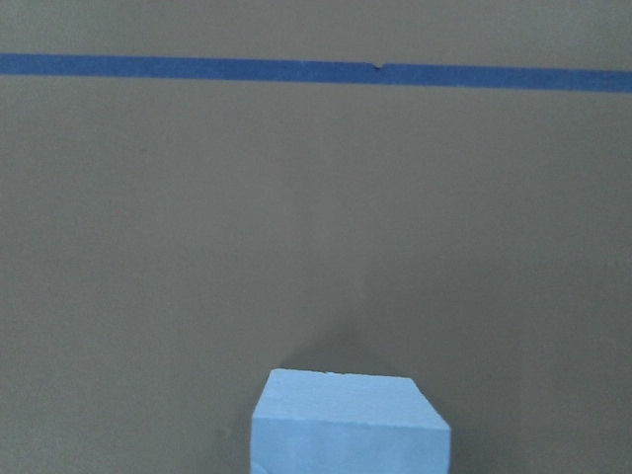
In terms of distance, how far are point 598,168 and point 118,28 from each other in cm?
23.0

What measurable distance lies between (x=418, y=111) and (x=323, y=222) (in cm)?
6.7

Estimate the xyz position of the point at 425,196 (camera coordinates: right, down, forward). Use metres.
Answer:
(0.049, -0.019, 0.207)

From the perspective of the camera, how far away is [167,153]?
0.686 feet

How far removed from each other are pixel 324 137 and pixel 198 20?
0.263 feet

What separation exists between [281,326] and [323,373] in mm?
28

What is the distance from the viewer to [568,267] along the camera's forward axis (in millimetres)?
205

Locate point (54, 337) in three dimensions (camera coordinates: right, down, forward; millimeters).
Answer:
(-117, 44, 205)

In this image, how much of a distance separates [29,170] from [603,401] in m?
0.278

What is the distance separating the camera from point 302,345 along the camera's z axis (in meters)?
0.204

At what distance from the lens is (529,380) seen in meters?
0.202

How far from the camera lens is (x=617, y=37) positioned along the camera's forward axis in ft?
0.690

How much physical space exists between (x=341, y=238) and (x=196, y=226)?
6.6cm

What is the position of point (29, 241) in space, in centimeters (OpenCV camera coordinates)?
(-13.0, 0.1, 20.8)

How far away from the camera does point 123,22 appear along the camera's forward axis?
0.213 m

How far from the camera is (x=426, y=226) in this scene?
206 millimetres

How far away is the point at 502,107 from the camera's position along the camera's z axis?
20.9 cm

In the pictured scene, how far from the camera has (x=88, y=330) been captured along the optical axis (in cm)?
20.5
